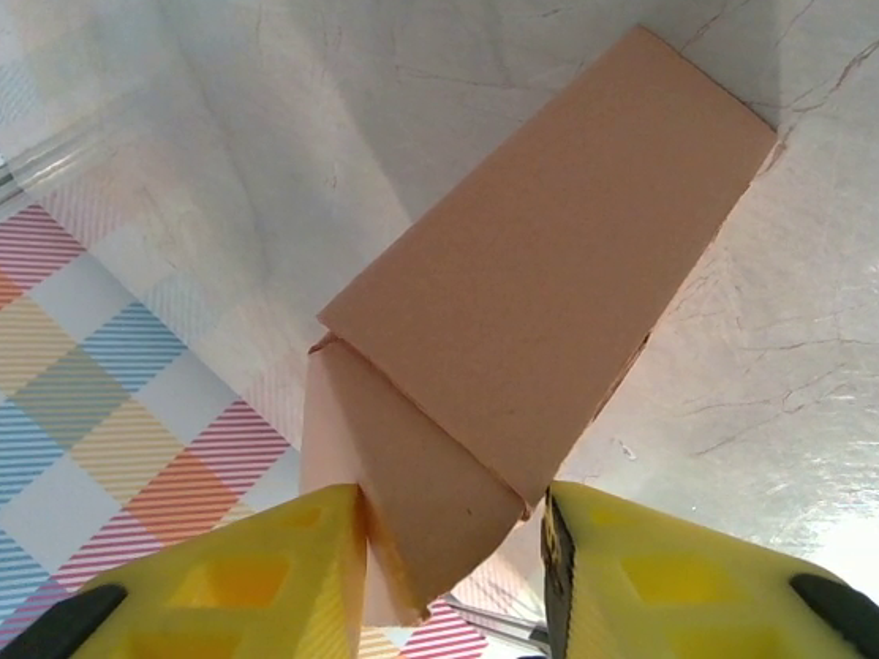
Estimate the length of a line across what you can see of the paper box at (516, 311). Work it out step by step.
Real size ~ 4.0 cm
Edges: (419, 223), (610, 396)
Apparent size = sqrt((610 - 419)**2 + (396 - 223)**2) = 258 px
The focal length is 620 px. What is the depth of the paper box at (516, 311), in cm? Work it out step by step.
Depth = focal length * real size / apparent size = 620 * 4.0 / 258 = 9.6 cm
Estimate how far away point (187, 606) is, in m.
0.061
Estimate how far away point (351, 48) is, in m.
0.201
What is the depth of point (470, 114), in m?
0.188
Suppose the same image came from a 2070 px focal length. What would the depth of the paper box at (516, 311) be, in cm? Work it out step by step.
Depth = focal length * real size / apparent size = 2070 * 4.0 / 258 = 32.1 cm
